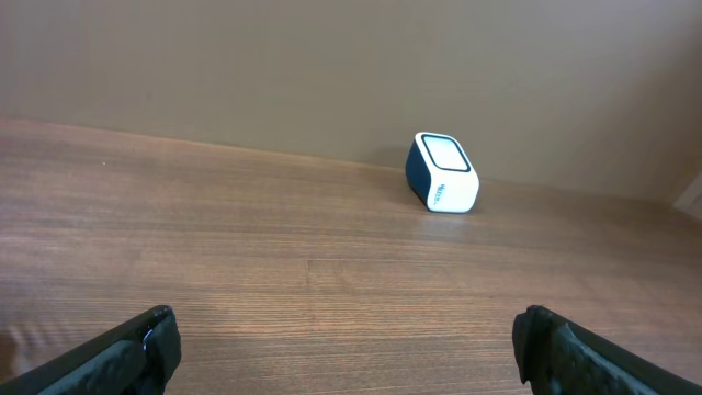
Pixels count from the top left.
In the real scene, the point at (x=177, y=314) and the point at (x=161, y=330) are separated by 0.238 meters, point to point.
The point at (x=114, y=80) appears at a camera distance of 0.512 meters.
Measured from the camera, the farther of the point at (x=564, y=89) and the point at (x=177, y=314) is the point at (x=564, y=89).
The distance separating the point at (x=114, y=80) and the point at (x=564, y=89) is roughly 0.762 meters.
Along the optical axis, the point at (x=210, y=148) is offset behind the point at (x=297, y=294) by 0.228 meters.
